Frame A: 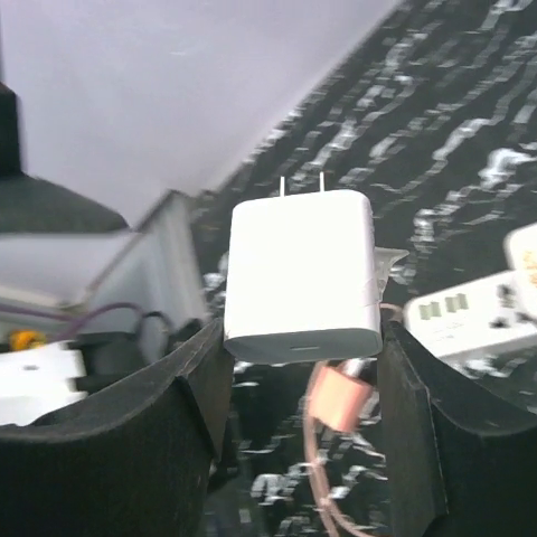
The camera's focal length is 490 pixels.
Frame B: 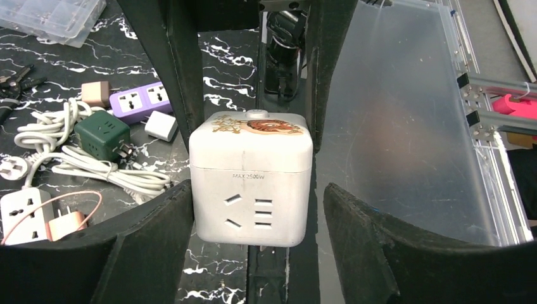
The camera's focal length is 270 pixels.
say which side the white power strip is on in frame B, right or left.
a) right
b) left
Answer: b
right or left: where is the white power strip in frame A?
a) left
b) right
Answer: b
